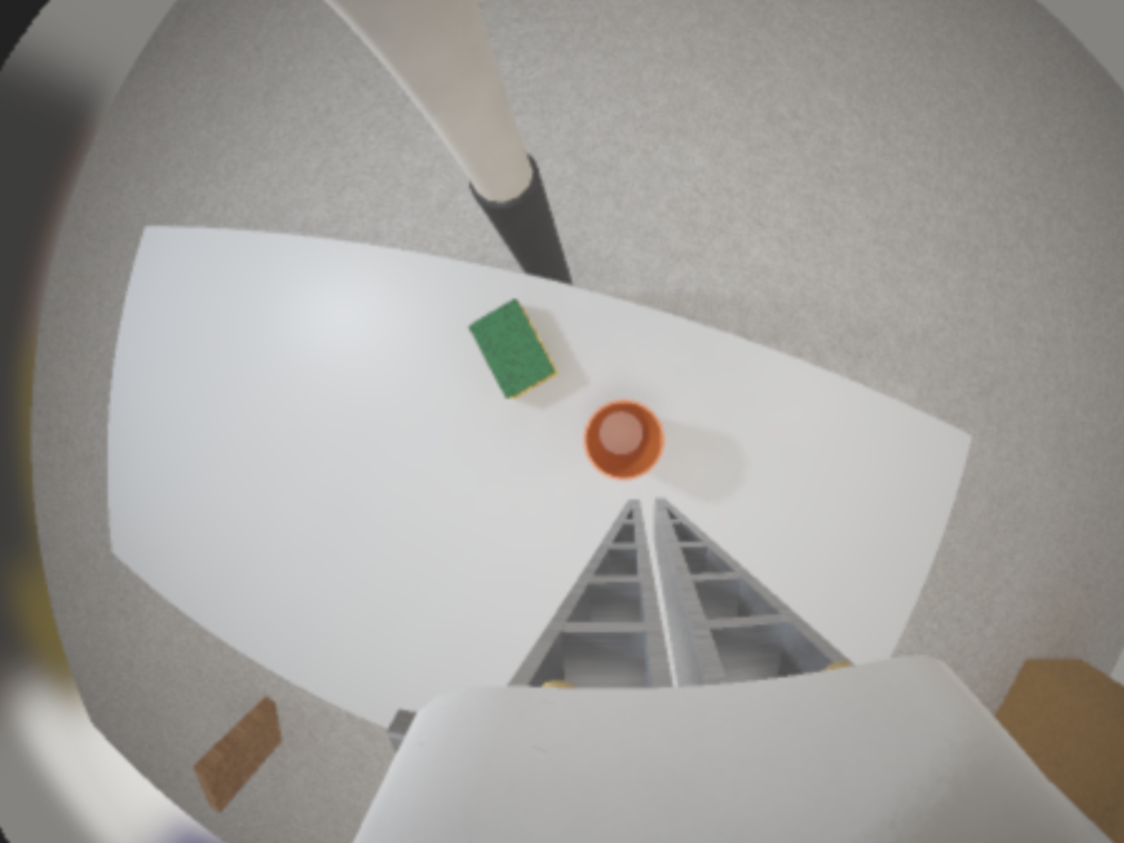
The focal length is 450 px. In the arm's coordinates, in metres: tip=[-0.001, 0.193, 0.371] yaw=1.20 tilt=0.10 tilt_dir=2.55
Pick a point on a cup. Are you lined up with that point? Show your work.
Cup: pixel (623, 440)
Where the gripper would land: (618, 434)
Offset right in the image: about 0.005 m
Offset up in the image: about -0.007 m
Image right, in the arm's axes = (cos(yaw), sin(yaw)) = (cos(1.20), sin(1.20)) = (0.362, 0.932)
Image up, in the arm's axes = (-sin(yaw), cos(yaw)) = (-0.932, 0.362)
Move = offset right * image right + offset up * image up = 0.005 * (0.362, 0.932) + (-0.007) * (-0.932, 0.362) = (0.008, 0.002) m
Target = tip + move = (-0.001, 0.193) + (0.008, 0.002) = (0.007, 0.195) m
Distance to move = sqrt(0.008^2 + 0.002^2) = 0.008 m
Lined up (within 0.02 m)? 0.008 < 0.02, so yes
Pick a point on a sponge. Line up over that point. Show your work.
Sponge: pixel (513, 349)
Where the gripper would land: (618, 434)
Offset right in the image: about -0.118 m
Offset up in the image: about 0.099 m
Image right, in the arm's axes = (cos(yaw), sin(yaw)) = (cos(1.20), sin(1.20)) = (0.362, 0.932)
Image up, in the arm's axes = (-sin(yaw), cos(yaw)) = (-0.932, 0.362)
Move = offset right * image right + offset up * image up = -0.118 * (0.362, 0.932) + 0.099 * (-0.932, 0.362) = (-0.135, -0.074) m
Target = tip + move = (-0.001, 0.193) + (-0.135, -0.074) = (-0.136, 0.119) m
Distance to move = sqrt((-0.135)^2 + (-0.074)^2) = 0.154 m
Lined up already (within 0.02 m)? 0.154 >= 0.02, so no
